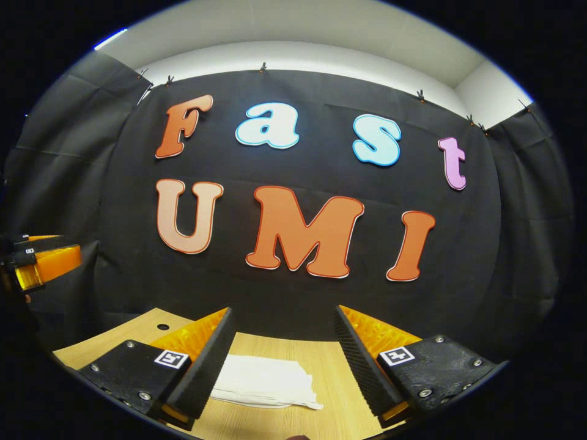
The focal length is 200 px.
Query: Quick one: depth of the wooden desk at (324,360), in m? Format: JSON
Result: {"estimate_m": 0.539}
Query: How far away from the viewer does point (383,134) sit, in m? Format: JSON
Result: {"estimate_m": 0.618}
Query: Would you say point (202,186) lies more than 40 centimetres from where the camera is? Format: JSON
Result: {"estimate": true}
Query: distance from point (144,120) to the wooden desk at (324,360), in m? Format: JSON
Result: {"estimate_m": 1.413}
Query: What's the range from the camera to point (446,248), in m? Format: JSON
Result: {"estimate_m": 0.634}
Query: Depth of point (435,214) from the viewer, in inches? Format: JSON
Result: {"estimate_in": 24.6}
